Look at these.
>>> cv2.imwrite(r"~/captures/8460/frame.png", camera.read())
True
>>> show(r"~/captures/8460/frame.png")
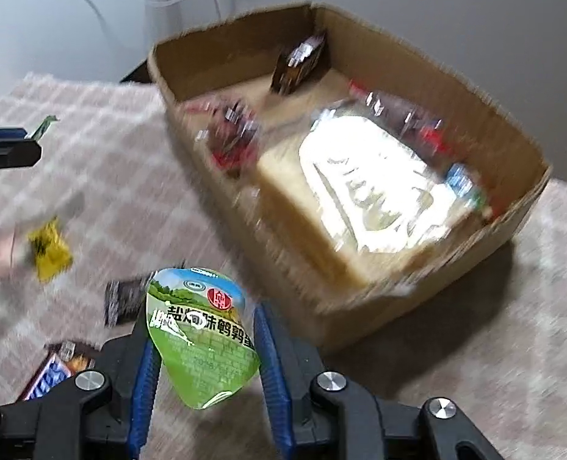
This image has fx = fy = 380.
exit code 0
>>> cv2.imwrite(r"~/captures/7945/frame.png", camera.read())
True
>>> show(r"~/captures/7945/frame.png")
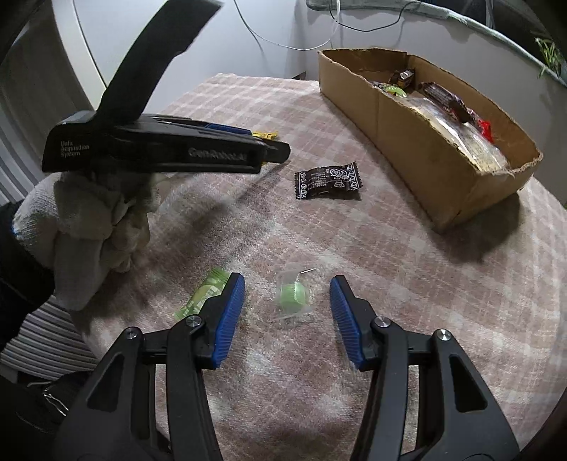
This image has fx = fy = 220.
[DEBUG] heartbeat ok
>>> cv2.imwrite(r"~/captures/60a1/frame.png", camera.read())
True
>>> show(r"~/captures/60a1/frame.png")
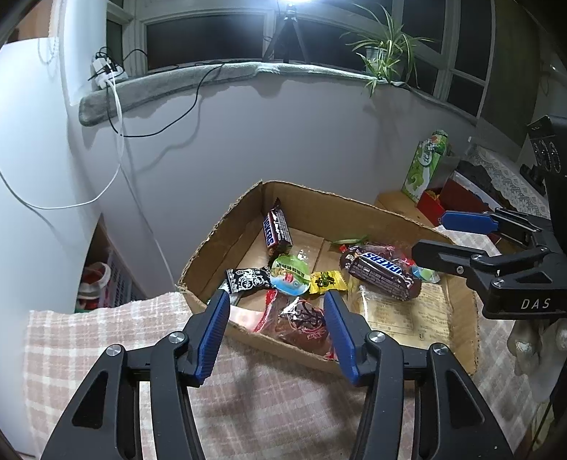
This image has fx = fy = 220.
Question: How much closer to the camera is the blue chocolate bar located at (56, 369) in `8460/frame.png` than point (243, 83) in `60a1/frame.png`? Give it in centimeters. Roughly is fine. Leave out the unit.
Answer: 27

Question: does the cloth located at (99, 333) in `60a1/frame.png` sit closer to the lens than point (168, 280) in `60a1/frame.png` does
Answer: Yes

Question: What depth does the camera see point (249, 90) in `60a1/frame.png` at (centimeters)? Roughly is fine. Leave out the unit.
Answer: 44

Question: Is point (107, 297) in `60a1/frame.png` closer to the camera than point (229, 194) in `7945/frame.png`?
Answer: No

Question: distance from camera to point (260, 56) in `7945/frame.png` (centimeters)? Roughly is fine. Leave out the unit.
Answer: 48

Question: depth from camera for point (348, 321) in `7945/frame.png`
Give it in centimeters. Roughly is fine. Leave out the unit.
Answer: 8

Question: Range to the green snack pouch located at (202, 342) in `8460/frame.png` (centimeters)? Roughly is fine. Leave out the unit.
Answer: 10

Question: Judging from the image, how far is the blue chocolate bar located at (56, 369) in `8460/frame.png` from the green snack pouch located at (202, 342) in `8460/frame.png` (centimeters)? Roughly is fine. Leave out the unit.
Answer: 11

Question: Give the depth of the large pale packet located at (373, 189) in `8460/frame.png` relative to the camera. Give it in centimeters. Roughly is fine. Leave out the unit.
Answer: 19

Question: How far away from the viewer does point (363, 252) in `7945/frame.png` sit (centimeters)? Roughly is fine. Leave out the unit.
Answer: 14

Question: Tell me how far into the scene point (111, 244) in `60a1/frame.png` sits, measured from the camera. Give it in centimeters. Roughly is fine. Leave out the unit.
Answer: 55

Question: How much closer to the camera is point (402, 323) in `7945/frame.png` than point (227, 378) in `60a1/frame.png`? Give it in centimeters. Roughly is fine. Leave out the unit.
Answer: 5

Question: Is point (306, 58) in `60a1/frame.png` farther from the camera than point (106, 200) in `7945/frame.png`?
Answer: Yes

